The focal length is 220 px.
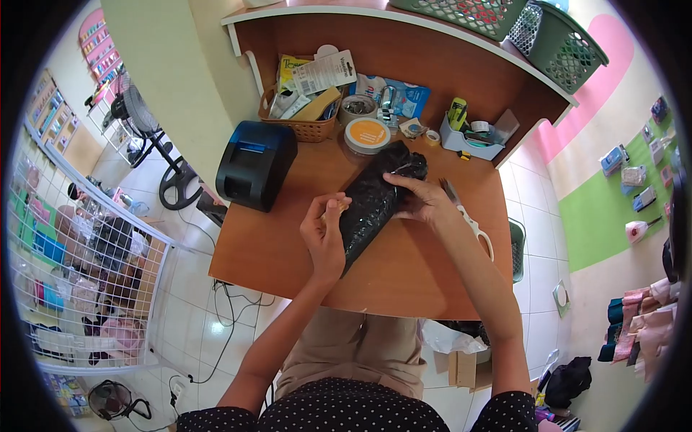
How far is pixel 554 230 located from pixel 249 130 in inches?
81.04

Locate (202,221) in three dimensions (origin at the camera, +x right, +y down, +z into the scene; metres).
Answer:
(-0.833, -0.011, 1.077)

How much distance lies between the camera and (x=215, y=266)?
1.120 feet

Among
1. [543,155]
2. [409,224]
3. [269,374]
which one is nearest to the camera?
[269,374]

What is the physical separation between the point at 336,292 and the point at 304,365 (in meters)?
0.236

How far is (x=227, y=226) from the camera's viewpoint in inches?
14.57

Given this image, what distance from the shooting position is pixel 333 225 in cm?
27.5

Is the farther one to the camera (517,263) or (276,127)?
(517,263)

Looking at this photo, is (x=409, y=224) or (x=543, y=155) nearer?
(x=409, y=224)

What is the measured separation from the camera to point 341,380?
28.0 centimetres

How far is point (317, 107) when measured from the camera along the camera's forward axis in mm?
409

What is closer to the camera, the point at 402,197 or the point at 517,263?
the point at 402,197

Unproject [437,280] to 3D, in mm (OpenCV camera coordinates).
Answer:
(158, 100, 359)

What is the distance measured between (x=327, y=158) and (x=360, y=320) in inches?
16.17

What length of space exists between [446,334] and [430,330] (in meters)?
0.065

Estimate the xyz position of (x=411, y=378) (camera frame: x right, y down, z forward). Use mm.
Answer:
(148, 362, 408)

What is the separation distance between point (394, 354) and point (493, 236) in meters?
0.349

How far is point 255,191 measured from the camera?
1.134ft

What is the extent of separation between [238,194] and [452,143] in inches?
18.34

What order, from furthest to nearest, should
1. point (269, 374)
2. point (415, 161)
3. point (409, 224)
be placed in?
1. point (409, 224)
2. point (415, 161)
3. point (269, 374)

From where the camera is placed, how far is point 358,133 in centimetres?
39.6

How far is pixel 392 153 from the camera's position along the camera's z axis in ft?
1.189

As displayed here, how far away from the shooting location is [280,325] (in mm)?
272
